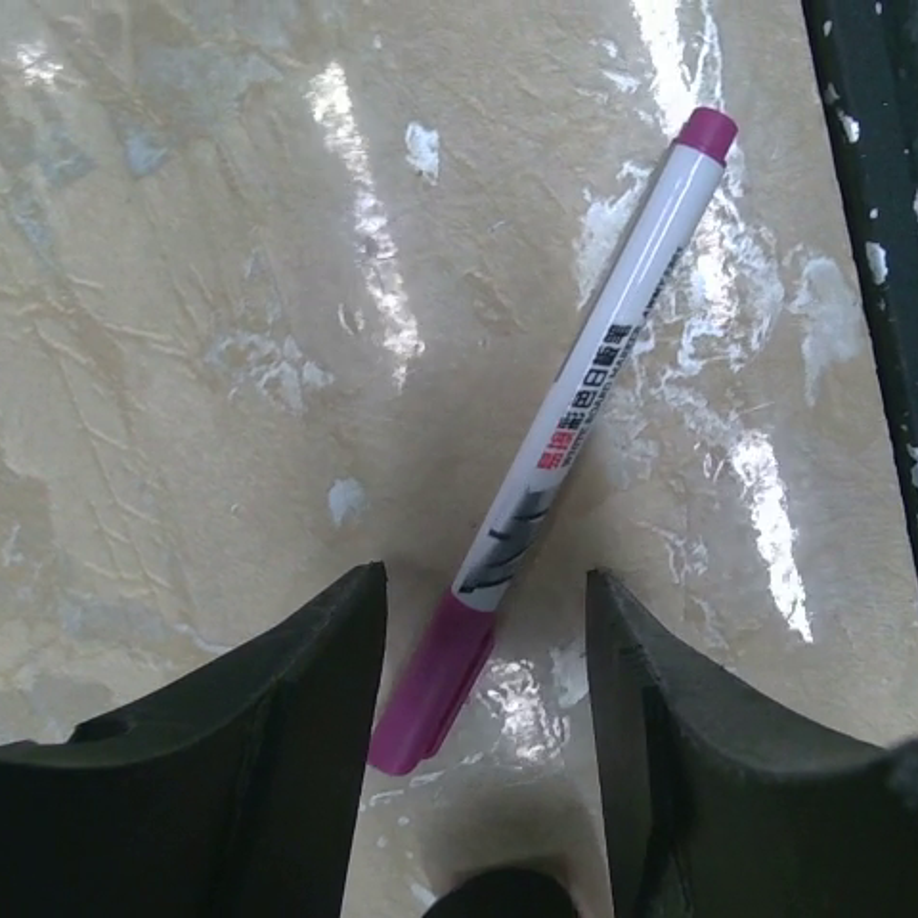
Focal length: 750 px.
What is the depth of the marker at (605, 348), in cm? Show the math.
Physical size ≈ 14.3 cm
Edge pixels: (390, 774), (724, 115)
Size in pixels = sqrt((724 - 390)^2 + (774 - 115)^2) = 739 px
Distance = focal length * physical size / size in pixels = 750 * 14.3 / 739 = 14.5 cm
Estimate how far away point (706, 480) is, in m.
0.149
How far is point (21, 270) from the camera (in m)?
0.146
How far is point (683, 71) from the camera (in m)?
0.133
